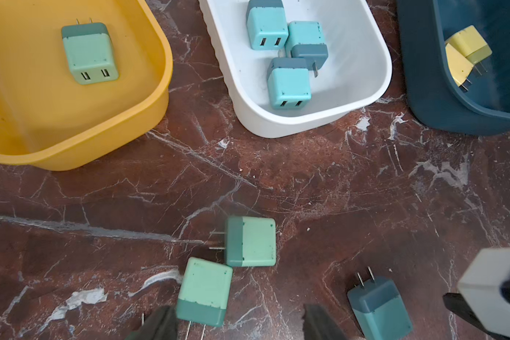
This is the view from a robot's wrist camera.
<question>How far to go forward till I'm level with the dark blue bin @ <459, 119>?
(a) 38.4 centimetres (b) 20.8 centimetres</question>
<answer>b</answer>
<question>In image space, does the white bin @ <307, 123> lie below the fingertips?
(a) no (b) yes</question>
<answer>a</answer>
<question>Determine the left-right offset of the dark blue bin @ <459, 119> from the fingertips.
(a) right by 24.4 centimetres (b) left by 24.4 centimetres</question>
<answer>a</answer>
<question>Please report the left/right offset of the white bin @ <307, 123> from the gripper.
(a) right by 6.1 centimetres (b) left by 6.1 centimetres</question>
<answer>a</answer>
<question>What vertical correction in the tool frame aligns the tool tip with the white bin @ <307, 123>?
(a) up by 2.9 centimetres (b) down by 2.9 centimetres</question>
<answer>a</answer>
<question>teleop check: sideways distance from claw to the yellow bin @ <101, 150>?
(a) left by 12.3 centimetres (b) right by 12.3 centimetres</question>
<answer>a</answer>
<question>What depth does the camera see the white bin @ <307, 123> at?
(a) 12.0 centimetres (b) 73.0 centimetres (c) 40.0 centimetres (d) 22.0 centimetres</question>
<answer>d</answer>
